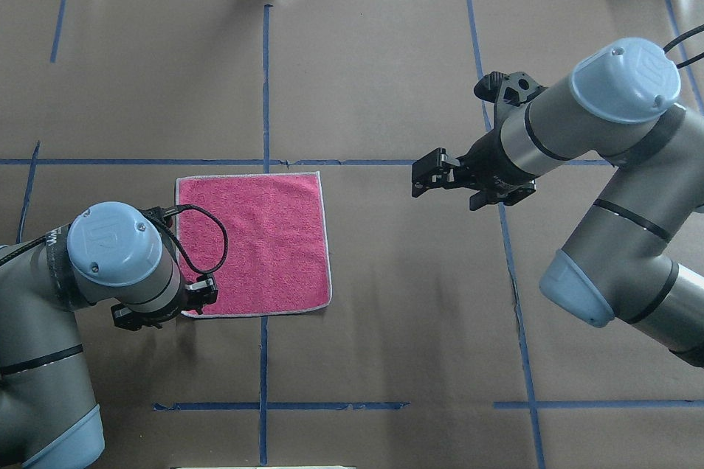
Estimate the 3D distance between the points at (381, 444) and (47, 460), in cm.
46.2
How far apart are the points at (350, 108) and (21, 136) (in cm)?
58.4
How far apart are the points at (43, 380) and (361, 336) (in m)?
0.47
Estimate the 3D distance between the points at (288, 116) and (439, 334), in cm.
45.4
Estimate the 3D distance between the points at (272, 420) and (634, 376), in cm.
54.8
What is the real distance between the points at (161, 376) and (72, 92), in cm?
53.7
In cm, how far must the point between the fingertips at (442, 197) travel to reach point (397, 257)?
14.4
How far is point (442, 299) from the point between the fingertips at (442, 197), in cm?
17.9
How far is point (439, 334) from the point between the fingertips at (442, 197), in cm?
21.6
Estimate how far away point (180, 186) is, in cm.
87.2
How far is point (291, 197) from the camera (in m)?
0.87
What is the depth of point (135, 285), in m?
0.50
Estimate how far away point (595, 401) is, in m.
0.76
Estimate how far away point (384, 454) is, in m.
0.73
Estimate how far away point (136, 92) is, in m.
0.94
